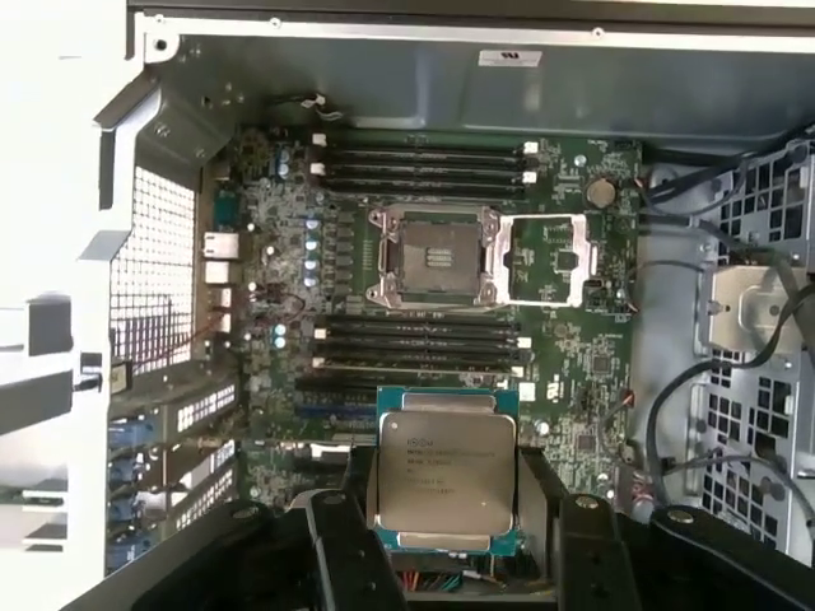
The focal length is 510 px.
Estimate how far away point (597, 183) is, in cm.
35.9
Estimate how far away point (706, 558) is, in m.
0.094
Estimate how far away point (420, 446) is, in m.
0.161
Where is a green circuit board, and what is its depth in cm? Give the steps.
Position in the image: (312, 203)
Endpoints: (246, 307), (631, 315)
Apparent size = √((631 - 246)² + (315 - 307)²) = 385 px
True size ≈ 28.1 cm
Distance from the camera = focal length × true size / apparent size = 510 × 28.1 / 385 = 37.2 cm
